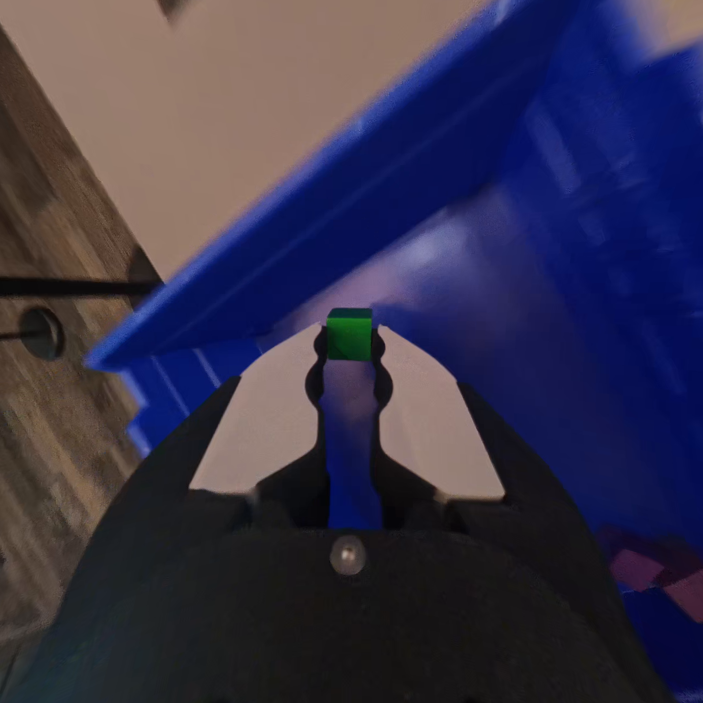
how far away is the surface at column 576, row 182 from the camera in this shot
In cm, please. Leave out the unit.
11
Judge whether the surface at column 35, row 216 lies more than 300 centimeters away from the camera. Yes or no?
no
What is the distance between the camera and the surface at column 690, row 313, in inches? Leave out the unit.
4
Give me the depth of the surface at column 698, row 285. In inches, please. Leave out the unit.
4
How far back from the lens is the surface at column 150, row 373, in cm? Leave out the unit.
15
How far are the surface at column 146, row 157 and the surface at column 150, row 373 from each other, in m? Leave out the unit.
0.18
